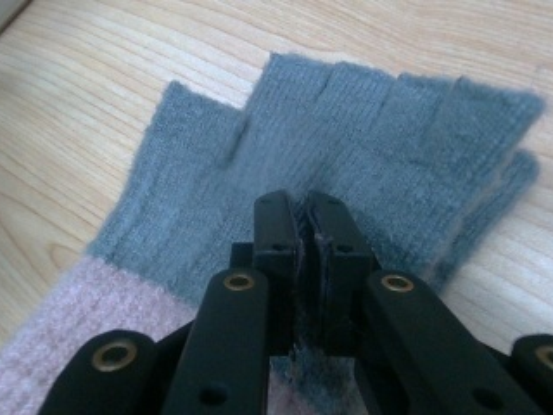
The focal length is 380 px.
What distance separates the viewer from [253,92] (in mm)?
156

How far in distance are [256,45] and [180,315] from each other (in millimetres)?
120

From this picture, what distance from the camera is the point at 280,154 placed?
11.0cm

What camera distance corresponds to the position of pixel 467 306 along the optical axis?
118 millimetres

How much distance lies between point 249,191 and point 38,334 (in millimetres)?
96

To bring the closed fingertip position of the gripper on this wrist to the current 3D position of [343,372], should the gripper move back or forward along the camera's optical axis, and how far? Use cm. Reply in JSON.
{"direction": "back", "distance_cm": 3.1}

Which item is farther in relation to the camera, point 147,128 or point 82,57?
point 82,57

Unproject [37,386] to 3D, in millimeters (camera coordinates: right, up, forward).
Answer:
(-82, -61, 124)

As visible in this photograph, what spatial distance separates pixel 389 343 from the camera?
6.0 cm

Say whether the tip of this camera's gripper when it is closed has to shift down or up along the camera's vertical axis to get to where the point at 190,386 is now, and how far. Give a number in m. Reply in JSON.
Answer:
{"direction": "down", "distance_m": 0.016}

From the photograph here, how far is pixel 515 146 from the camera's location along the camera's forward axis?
0.121 m

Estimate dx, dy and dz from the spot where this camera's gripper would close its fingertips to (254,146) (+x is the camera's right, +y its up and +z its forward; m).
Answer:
(-0.010, 0.025, 0.001)

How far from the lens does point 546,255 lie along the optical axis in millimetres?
120

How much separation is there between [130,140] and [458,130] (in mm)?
122

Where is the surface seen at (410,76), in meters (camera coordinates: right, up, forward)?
(0.047, 0.046, 0.136)

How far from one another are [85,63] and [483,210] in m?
0.177

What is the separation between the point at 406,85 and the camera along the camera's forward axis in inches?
4.68

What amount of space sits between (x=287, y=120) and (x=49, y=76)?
0.428 ft

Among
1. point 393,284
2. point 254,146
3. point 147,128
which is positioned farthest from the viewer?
point 147,128

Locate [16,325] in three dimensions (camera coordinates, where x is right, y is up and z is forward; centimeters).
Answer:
(-9.5, -4.3, 13.2)

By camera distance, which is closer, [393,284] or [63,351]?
[393,284]

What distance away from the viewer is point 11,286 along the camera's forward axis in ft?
0.453

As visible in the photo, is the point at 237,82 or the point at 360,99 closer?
the point at 360,99

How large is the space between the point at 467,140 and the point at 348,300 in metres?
0.061

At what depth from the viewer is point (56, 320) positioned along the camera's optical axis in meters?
0.131

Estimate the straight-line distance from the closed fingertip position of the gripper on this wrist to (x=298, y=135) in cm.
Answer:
2.8

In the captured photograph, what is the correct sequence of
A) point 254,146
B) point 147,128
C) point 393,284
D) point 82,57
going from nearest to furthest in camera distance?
point 393,284 → point 254,146 → point 147,128 → point 82,57
